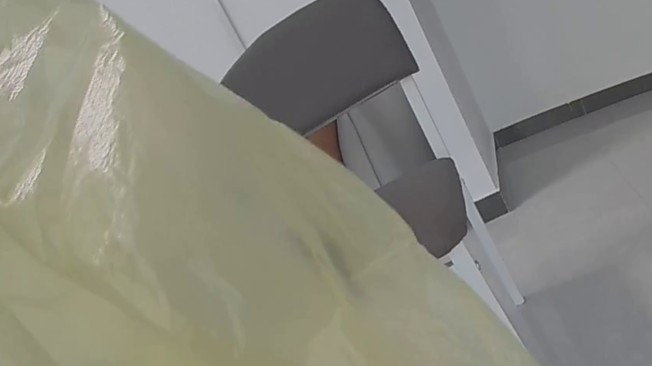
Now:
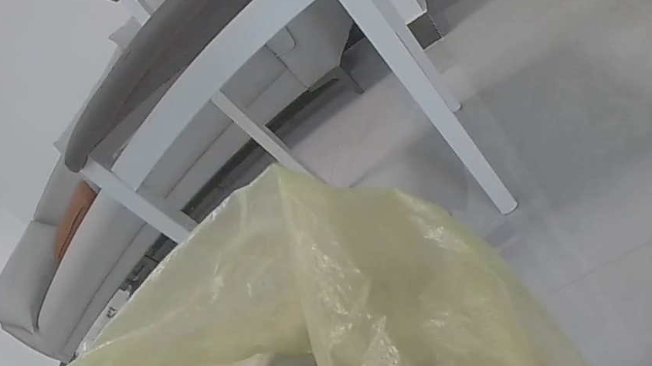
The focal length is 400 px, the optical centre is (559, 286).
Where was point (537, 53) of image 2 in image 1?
[590, 262]
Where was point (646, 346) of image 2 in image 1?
out of view
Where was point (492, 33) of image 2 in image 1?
[553, 224]
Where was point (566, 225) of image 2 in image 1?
out of view
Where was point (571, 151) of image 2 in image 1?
out of view
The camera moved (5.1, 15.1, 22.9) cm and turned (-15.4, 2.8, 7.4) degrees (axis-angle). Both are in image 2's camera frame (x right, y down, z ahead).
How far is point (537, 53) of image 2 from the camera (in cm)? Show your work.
In image 1: (590, 262)
Lens distortion: too large to triangulate
Depth ≈ 79.7 cm
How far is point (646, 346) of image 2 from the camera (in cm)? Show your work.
In image 1: out of view, so can't triangulate
Depth ≈ 39.4 cm
